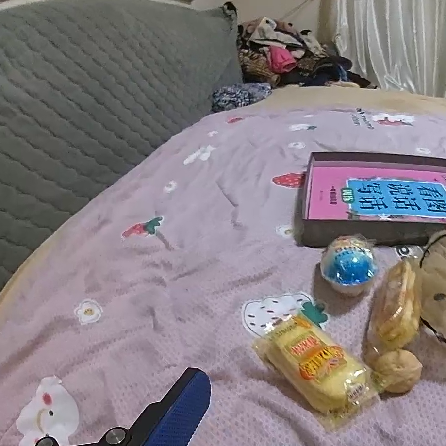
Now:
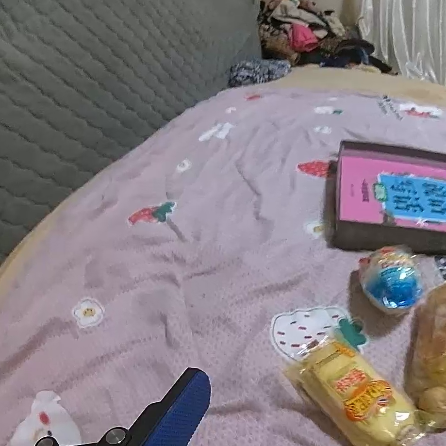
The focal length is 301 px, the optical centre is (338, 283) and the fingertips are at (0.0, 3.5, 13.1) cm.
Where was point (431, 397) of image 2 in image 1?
[384, 361]
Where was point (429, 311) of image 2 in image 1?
[383, 288]
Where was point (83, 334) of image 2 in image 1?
[84, 330]
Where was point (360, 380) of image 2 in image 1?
[314, 345]
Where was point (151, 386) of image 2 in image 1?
[139, 363]
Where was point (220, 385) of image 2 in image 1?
[197, 358]
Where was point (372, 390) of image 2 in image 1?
[324, 353]
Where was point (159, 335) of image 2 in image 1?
[148, 324]
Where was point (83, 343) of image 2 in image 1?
[83, 336]
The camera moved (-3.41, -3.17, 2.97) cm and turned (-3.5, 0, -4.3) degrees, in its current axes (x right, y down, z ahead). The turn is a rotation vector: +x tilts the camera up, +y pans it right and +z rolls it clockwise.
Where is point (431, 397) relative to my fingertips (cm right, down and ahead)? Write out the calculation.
In image 1: (384, 361)
Lens distortion: too large to triangulate
Depth ~ 18.9 cm
Right of the camera ~ 6.4 cm
Down from the camera ~ 7.8 cm
From the fingertips = (right, down, depth) - fingertips = (6.4, 7.8, 18.9) - (0.0, 3.5, 13.1) = (6.4, 4.3, 5.8) cm
Between the fingers? no
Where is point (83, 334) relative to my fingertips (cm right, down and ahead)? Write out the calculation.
In image 1: (84, 330)
Lens distortion: too large to triangulate
Depth ~ 19.3 cm
Right of the camera ~ -22.7 cm
Down from the camera ~ 4.5 cm
From the fingertips = (right, down, depth) - fingertips = (-22.7, 4.5, 19.3) - (0.0, 3.5, 13.1) = (-22.7, 1.0, 6.2) cm
Between the fingers? no
